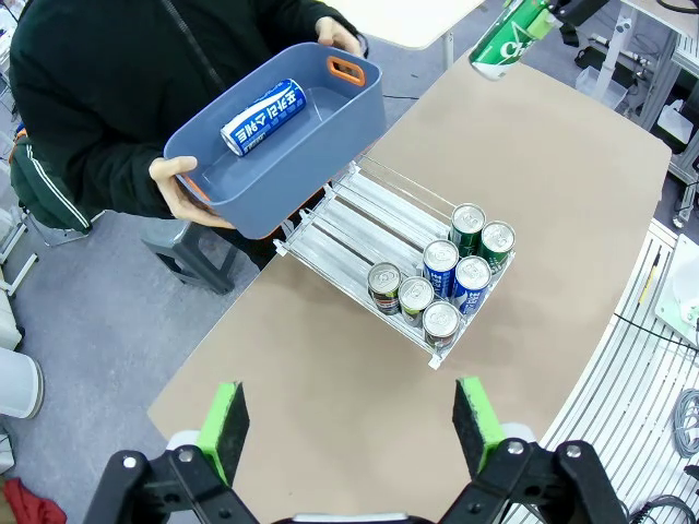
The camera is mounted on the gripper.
Input: Compare the surface at column 81, row 369 with the surface at column 434, row 406: which one is closer to the camera?
(1) the surface at column 434, row 406
(2) the surface at column 81, row 369
Output: (1)
Input: Say which is more distant from the camera: the surface at column 334, row 258 or the surface at column 63, row 168.
(1) the surface at column 63, row 168
(2) the surface at column 334, row 258
Output: (2)
Input: Can you measure the surface at column 316, row 70 to the surface at column 38, row 467?
(1) 0.546 m
(2) 0.257 m
(3) 1.160 m
(4) 2.465 m
Output: (4)
Input: What distance is the tan table seen at column 328, row 370 from the camera at?
(1) 0.437 m
(2) 0.661 m
(3) 0.289 m
Output: (2)
